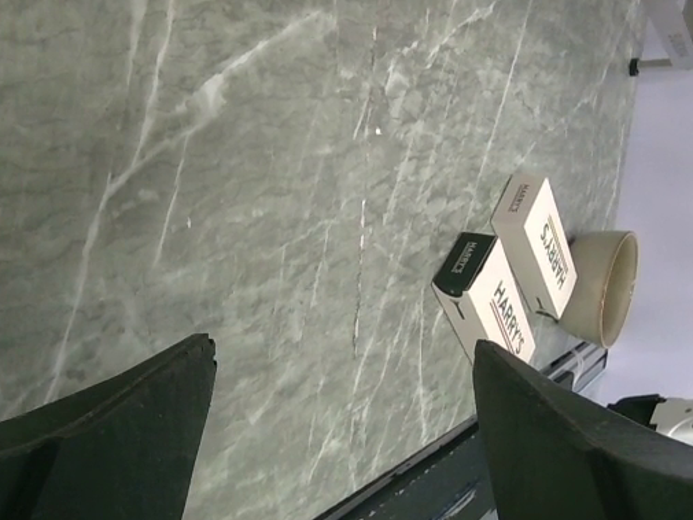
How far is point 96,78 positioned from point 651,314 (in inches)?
33.52

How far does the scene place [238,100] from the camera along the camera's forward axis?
258mm

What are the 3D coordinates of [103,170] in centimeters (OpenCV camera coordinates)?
(-9.6, -3.5, 21.6)

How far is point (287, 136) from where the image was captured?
28.4cm

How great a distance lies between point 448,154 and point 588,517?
1.167ft

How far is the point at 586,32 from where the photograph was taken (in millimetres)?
575

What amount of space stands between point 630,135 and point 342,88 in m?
0.672

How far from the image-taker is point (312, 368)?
328mm

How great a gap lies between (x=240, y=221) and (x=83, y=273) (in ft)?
0.260

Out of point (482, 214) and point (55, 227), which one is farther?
point (482, 214)

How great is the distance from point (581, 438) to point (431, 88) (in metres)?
0.332

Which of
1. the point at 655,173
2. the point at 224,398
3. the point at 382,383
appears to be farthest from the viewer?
the point at 655,173

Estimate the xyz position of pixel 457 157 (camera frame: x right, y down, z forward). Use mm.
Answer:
(86, -79, 415)

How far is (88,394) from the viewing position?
0.100 metres

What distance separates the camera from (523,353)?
496 millimetres

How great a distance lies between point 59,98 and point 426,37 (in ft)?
0.791

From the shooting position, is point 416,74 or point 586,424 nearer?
point 586,424

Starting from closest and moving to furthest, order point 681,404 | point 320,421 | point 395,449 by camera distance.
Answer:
point 320,421, point 395,449, point 681,404

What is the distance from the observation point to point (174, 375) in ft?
0.391

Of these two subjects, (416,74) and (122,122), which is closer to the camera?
(122,122)

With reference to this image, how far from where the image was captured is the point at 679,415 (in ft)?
1.717

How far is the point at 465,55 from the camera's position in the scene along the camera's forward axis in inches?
15.76

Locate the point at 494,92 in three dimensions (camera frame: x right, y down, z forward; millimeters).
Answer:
(122, -138, 444)
